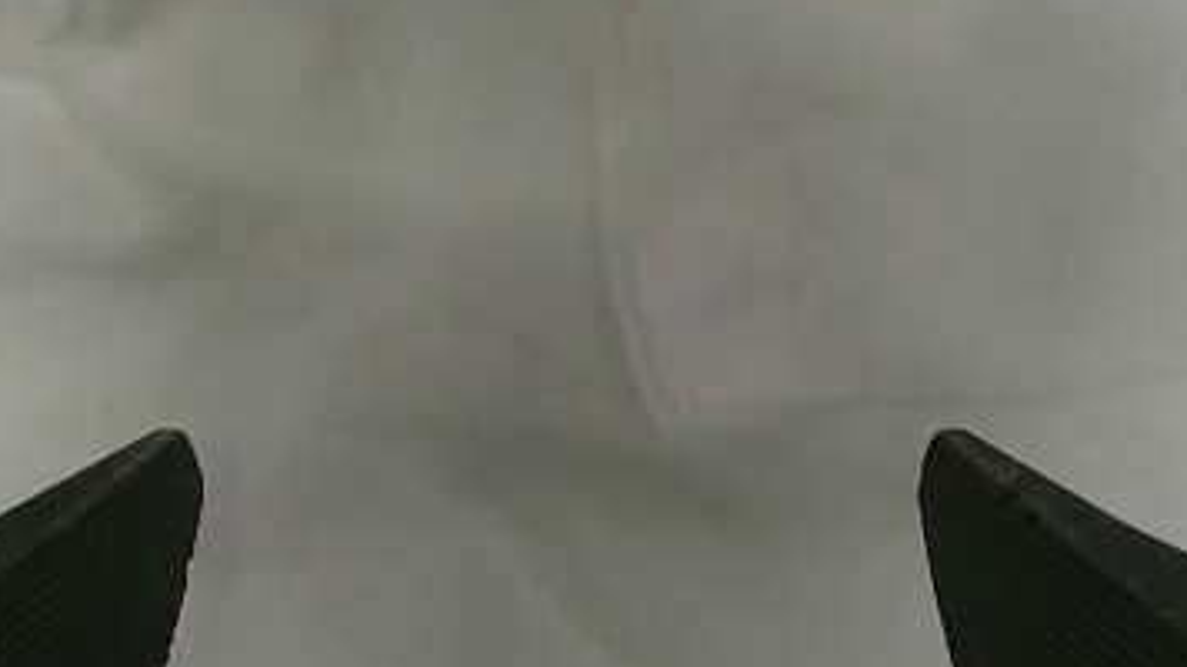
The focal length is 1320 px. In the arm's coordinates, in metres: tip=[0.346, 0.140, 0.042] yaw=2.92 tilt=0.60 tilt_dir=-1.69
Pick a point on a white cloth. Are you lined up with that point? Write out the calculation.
White cloth: at (571, 11)
Going straight down, the gripper lands at: (572, 385)
Gap right in the picture: about 0.000 m
Gap up in the picture: about 0.049 m
Picture right, in the arm's axes = (cos(yaw), sin(yaw)) = (cos(2.92), sin(2.92)) = (-0.976, 0.220)
Picture up, in the arm's axes = (-sin(yaw), cos(yaw)) = (-0.220, -0.976)
Move = gap right * picture right + gap up * picture up = 0.000 * (-0.976, 0.220) + 0.049 * (-0.220, -0.976) = (-0.011, -0.048) m
New position = tip + move = (0.346, 0.140) + (-0.011, -0.048) = (0.335, 0.092) m
Distance to move = sqrt((-0.011)^2 + (-0.048)^2) = 0.049 m
Lined up (within 0.02 m)? 0.049 >= 0.02, so no
